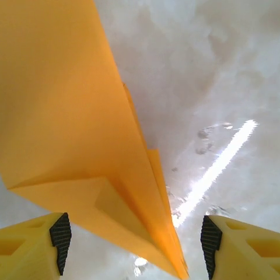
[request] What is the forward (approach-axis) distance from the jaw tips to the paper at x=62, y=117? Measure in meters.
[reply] 0.057 m
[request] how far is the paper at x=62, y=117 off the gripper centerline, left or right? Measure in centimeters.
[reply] Left 4.3 cm
